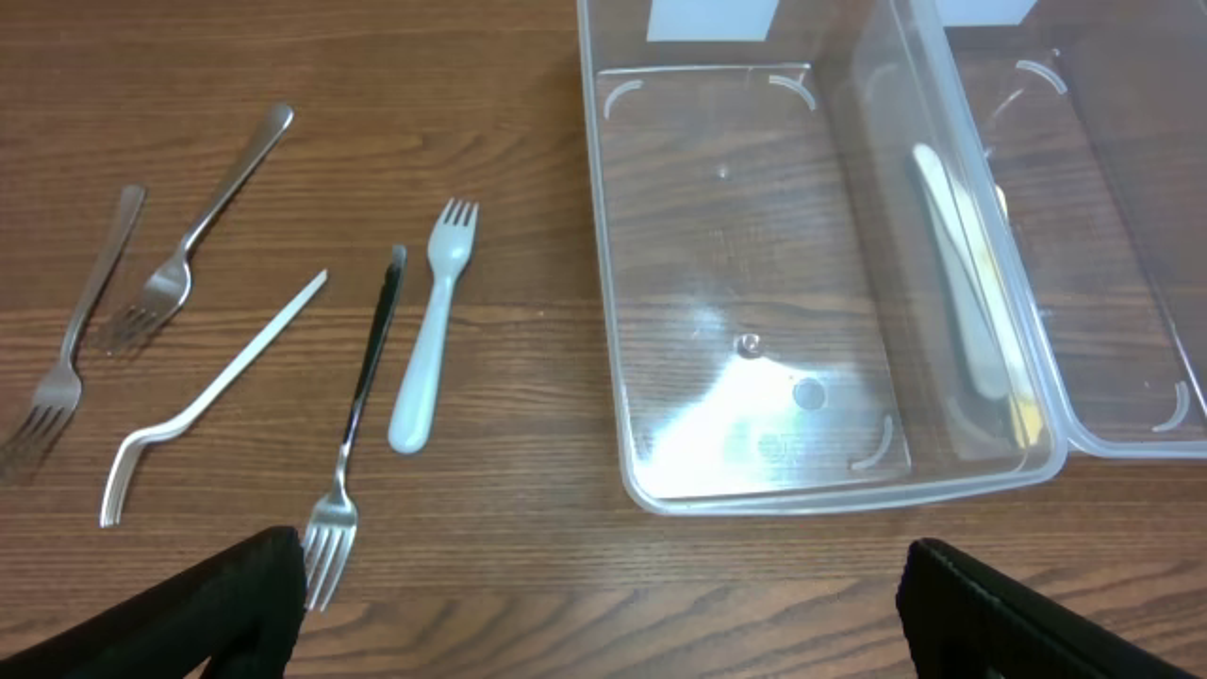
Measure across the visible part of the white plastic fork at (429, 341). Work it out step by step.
Actual size ≈ 15.7 cm
Endpoints: (406, 454), (459, 201)
Size in the image = √((459 − 406)² + (454 − 201)²) = 258 px
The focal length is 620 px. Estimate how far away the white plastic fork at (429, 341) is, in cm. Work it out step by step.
Depth = focal length × actual size ÷ size in the image = 620 × 15.7 ÷ 258 = 37.7 cm
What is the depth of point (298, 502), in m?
0.319
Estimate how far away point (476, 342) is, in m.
0.353
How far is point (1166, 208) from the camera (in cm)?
40.7
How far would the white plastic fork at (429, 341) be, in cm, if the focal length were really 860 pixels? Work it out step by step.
Depth = focal length × actual size ÷ size in the image = 860 × 15.7 ÷ 258 = 52.3 cm
